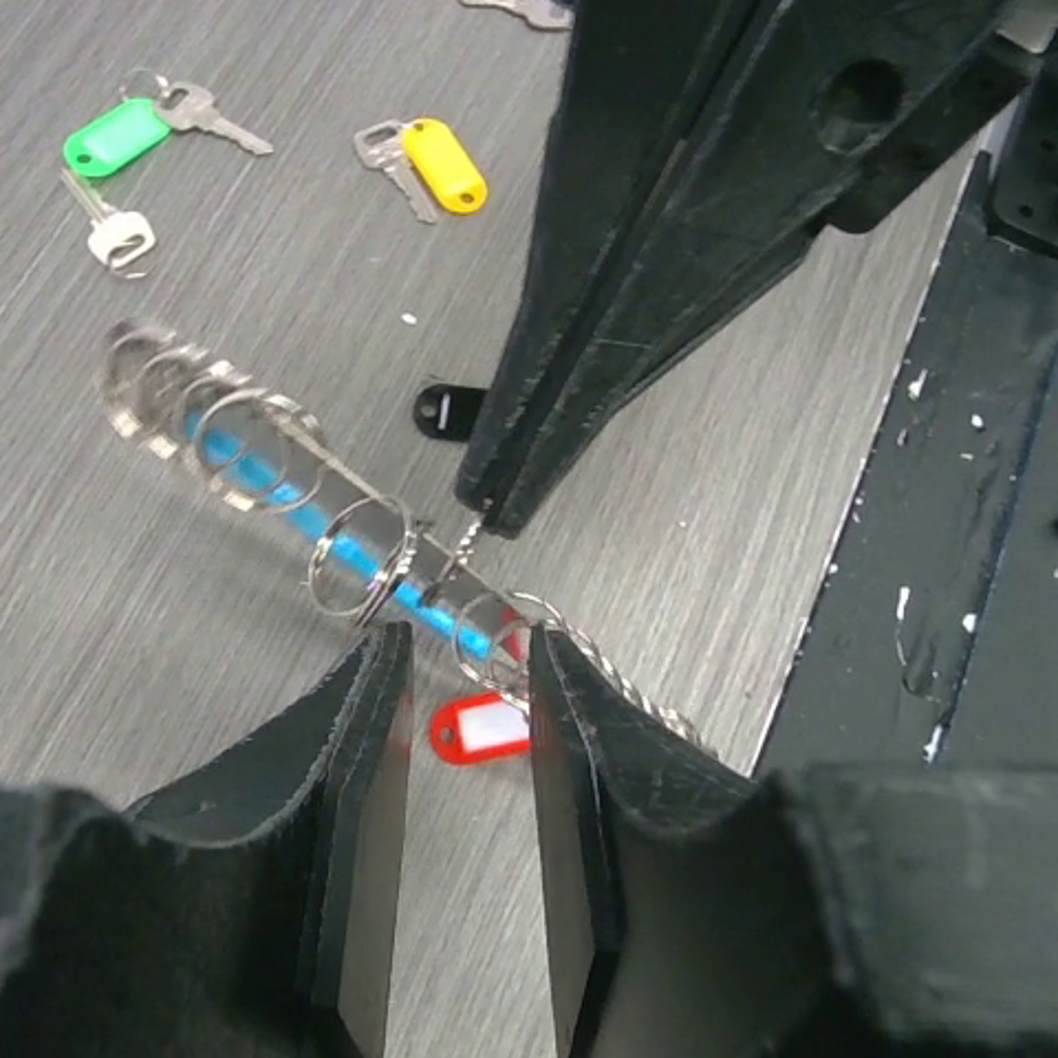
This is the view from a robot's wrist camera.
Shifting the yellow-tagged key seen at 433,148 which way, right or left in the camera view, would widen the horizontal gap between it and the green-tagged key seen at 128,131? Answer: right
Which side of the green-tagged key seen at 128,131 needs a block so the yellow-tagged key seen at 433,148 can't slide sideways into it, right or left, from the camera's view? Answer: right
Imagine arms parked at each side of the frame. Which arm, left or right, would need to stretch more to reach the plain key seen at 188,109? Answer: right
